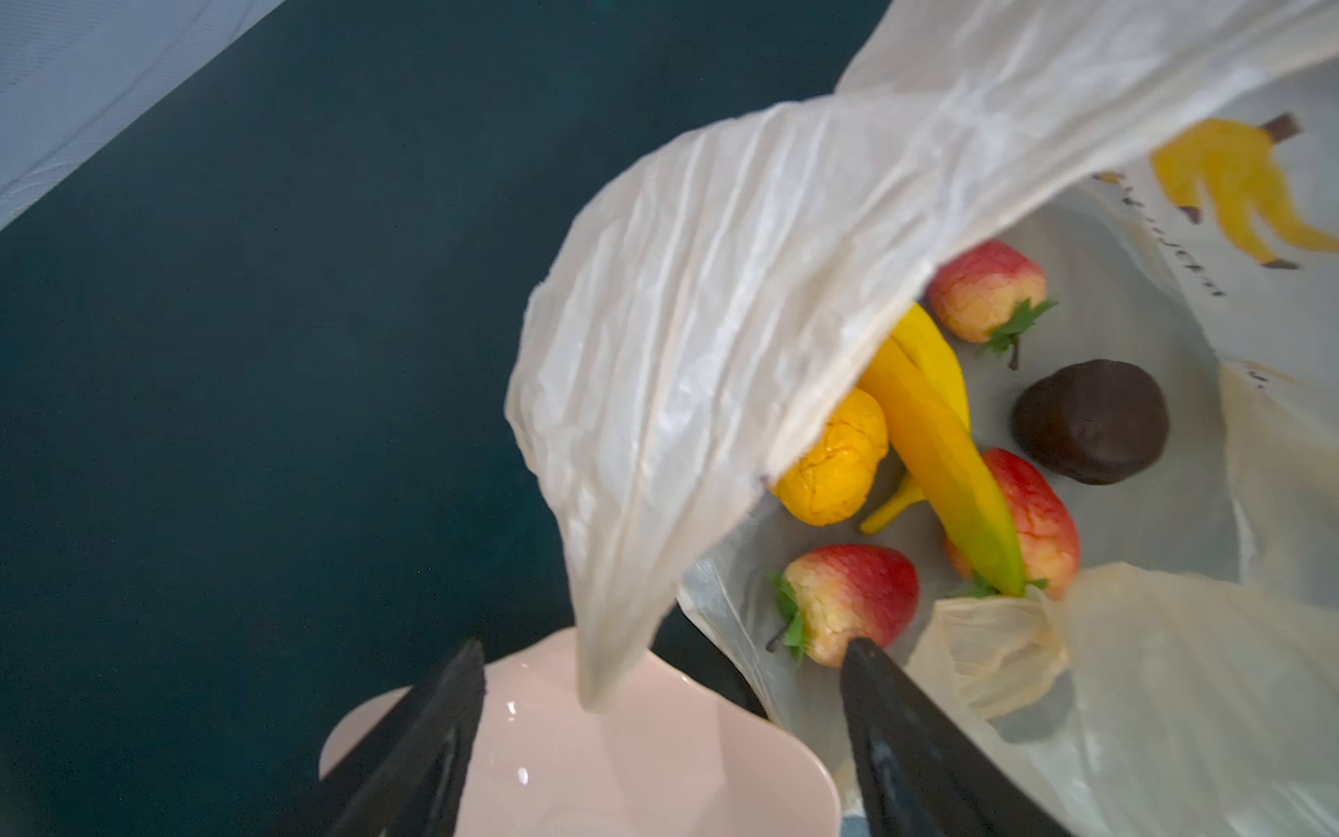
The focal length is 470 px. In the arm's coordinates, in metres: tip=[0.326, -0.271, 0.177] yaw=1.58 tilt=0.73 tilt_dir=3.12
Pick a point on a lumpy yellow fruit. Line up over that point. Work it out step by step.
Lumpy yellow fruit: pixel (825, 486)
Where the gripper would land: (651, 597)
Offset right in the image ≈ 0.080 m
Offset up in the image ≈ 0.049 m
Image right, in the arm's axes = (cos(yaw), sin(yaw)) = (cos(1.58), sin(1.58)) = (-0.009, 1.000)
Image up, in the arm's axes = (-sin(yaw), cos(yaw)) = (-1.000, -0.009)
Move = offset right · image right + offset up · image up = 0.080 · (-0.009, 1.000) + 0.049 · (-1.000, -0.009) = (-0.050, 0.080) m
New position = tip + move = (0.326, -0.271) + (-0.050, 0.080) = (0.276, -0.191) m
Distance to move = √((-0.050)² + 0.080²) = 0.094 m
Already lined up (within 0.02 m)? 0.094 ≥ 0.02, so no
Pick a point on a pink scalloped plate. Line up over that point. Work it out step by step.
Pink scalloped plate: pixel (671, 765)
Where the gripper would land: (651, 597)
Offset right in the image ≈ 0.009 m
Offset up in the image ≈ -0.067 m
Image right, in the arm's axes = (cos(yaw), sin(yaw)) = (cos(1.58), sin(1.58)) = (-0.009, 1.000)
Image up, in the arm's axes = (-sin(yaw), cos(yaw)) = (-1.000, -0.009)
Move = offset right · image right + offset up · image up = 0.009 · (-0.009, 1.000) + (-0.067) · (-1.000, -0.009) = (0.067, 0.010) m
New position = tip + move = (0.326, -0.271) + (0.067, 0.010) = (0.393, -0.261) m
Distance to move = √(0.067² + 0.010²) = 0.068 m
Already lined up (within 0.02 m)? 0.068 ≥ 0.02, so no
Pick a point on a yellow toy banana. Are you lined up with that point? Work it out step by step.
Yellow toy banana: pixel (927, 431)
Where the gripper would land: (651, 597)
Offset right in the image ≈ 0.124 m
Offset up in the image ≈ 0.070 m
Image right, in the arm's axes = (cos(yaw), sin(yaw)) = (cos(1.58), sin(1.58)) = (-0.009, 1.000)
Image up, in the arm's axes = (-sin(yaw), cos(yaw)) = (-1.000, -0.009)
Move = offset right · image right + offset up · image up = 0.124 · (-0.009, 1.000) + 0.070 · (-1.000, -0.009) = (-0.071, 0.123) m
New position = tip + move = (0.326, -0.271) + (-0.071, 0.123) = (0.255, -0.148) m
Distance to move = √((-0.071)² + 0.123²) = 0.142 m
Lined up (within 0.02 m)? 0.142 ≥ 0.02, so no
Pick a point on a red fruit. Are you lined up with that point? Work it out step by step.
Red fruit: pixel (848, 591)
Where the gripper would land: (651, 597)
Offset right in the image ≈ 0.093 m
Offset up in the image ≈ 0.005 m
Image right, in the arm's axes = (cos(yaw), sin(yaw)) = (cos(1.58), sin(1.58)) = (-0.009, 1.000)
Image up, in the arm's axes = (-sin(yaw), cos(yaw)) = (-1.000, -0.009)
Move = offset right · image right + offset up · image up = 0.093 · (-0.009, 1.000) + 0.005 · (-1.000, -0.009) = (-0.006, 0.093) m
New position = tip + move = (0.326, -0.271) + (-0.006, 0.093) = (0.320, -0.178) m
Distance to move = √((-0.006)² + 0.093²) = 0.093 m
Lined up (within 0.02 m)? 0.093 ≥ 0.02, so no
